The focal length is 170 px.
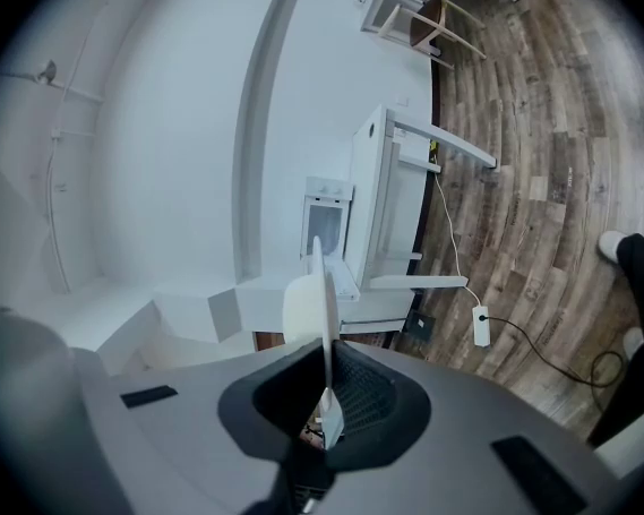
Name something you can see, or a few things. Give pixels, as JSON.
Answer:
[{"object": "plate", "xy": [310, 300]}]

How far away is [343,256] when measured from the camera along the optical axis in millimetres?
1005

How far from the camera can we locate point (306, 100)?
3.050ft

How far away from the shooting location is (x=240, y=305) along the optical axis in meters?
1.216

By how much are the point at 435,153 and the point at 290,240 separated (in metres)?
1.432

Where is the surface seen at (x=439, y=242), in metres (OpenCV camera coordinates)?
(0.926, -0.113, 1.167)

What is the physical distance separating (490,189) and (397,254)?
84.6cm

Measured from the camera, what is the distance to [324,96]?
92.7 centimetres

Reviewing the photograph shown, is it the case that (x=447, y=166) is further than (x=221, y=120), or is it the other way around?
(x=447, y=166)

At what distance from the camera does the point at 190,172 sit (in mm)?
906

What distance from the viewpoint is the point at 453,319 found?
0.965m

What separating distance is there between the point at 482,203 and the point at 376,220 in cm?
79.4

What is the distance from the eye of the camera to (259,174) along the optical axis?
1093mm

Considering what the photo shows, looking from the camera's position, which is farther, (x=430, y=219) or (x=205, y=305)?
(x=430, y=219)

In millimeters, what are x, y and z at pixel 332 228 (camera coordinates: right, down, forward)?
(61, -181, 1034)

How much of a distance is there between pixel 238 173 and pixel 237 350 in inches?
59.84

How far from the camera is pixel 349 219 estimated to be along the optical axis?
945 millimetres

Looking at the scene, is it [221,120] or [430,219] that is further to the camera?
[430,219]
